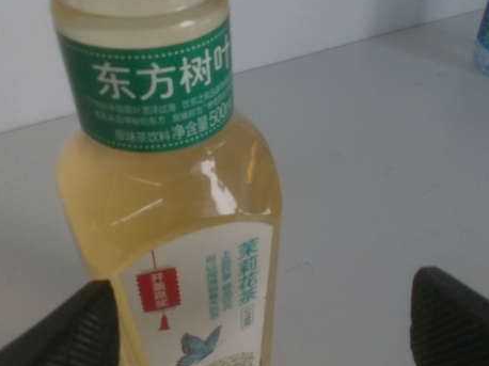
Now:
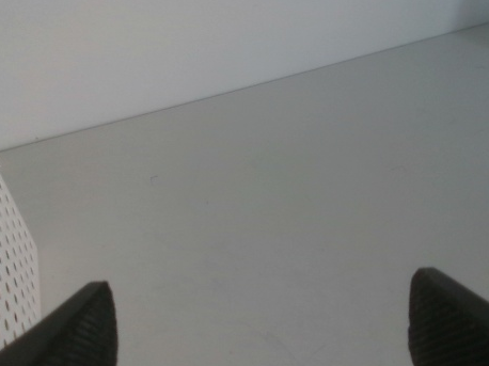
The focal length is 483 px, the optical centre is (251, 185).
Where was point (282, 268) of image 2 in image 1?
out of view
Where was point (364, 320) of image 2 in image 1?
out of view
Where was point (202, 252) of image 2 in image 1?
out of view
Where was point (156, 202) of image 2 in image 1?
out of view
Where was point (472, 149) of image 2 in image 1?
[425, 216]
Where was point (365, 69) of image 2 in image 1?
[249, 88]
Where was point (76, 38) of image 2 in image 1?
out of view
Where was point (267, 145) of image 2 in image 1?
[60, 221]
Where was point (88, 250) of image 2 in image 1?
out of view
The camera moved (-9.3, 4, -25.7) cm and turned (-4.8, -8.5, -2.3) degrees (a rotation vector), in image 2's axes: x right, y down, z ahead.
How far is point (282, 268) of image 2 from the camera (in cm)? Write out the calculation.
Match in image 1: out of view, so can't triangulate
Depth by eye ≈ 45.8 cm
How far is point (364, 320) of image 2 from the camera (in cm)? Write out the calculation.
Match in image 1: out of view, so can't triangulate
Depth by eye ≈ 41.6 cm
